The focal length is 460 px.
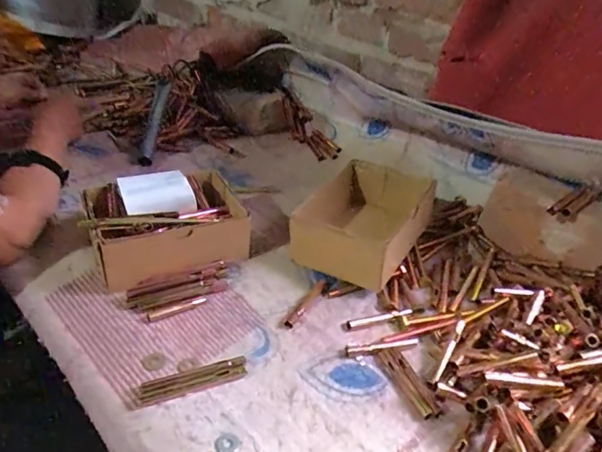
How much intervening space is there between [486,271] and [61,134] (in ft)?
2.519

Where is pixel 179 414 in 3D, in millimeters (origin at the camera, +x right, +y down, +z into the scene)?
(-113, 176, 428)

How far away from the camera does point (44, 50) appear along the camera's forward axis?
105.6 cm

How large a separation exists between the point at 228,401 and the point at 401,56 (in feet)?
2.116

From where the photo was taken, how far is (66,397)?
671 mm

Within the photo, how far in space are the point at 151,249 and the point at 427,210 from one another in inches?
15.90

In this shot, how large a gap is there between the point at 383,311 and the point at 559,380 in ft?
0.626

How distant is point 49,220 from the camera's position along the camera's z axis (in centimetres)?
62.5

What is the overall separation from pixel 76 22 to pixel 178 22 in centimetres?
24.1

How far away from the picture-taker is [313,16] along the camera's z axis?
1.000 metres

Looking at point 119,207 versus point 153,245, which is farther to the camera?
point 119,207

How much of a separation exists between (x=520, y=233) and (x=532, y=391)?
280 mm

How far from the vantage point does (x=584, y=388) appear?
0.440 meters

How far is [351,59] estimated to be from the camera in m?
0.951

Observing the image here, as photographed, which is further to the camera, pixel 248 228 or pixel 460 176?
pixel 460 176

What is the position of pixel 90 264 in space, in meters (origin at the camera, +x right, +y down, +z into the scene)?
(-0.263, 0.048, 0.576)

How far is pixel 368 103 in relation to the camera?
84.8cm

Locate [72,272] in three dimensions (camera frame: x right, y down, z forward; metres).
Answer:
(-0.284, 0.058, 0.571)

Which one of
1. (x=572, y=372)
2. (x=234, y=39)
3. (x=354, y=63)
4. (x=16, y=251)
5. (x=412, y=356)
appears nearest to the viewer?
(x=572, y=372)

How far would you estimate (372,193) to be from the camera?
0.703 meters

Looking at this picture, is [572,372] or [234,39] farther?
[234,39]

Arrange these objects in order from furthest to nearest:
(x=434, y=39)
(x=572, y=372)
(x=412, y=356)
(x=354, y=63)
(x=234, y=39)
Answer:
1. (x=234, y=39)
2. (x=354, y=63)
3. (x=434, y=39)
4. (x=412, y=356)
5. (x=572, y=372)

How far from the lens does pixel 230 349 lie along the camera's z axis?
1.602ft
